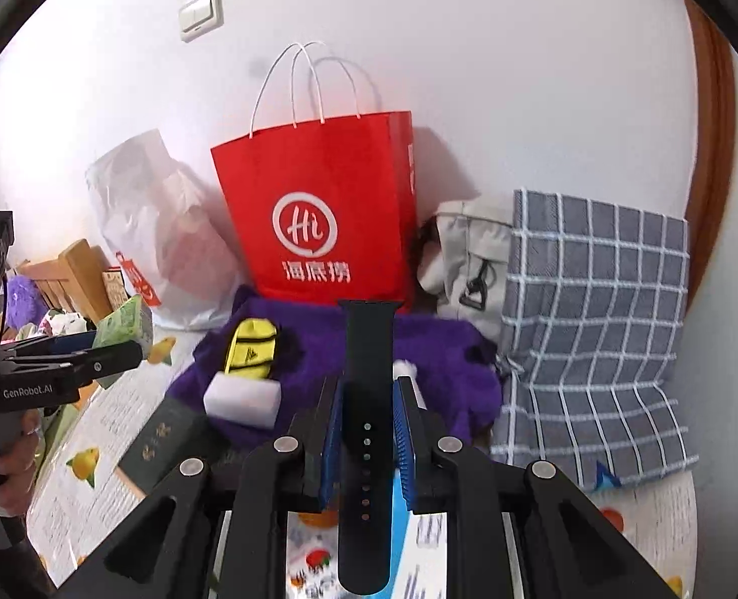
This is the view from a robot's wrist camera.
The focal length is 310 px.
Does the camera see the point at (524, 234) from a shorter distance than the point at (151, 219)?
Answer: yes
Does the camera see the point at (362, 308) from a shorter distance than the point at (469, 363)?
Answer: yes
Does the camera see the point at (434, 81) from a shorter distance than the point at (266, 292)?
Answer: yes
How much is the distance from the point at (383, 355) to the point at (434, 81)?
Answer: 14.8in
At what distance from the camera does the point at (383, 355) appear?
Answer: 4.7in
